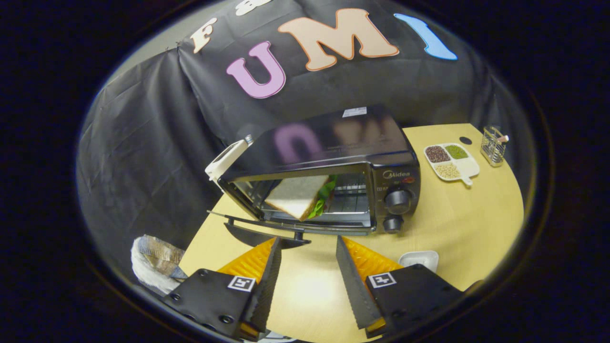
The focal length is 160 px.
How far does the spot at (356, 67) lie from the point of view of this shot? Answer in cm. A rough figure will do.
About 39 cm from the camera.
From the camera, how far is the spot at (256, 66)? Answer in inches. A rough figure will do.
Depth: 18 in.
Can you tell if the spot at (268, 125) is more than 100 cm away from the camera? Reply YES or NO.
NO
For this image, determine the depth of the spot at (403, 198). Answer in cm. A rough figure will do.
Its depth is about 15 cm.
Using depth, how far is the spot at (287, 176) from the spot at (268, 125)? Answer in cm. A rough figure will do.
Straight line: 61 cm.
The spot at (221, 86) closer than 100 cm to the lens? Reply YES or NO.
YES
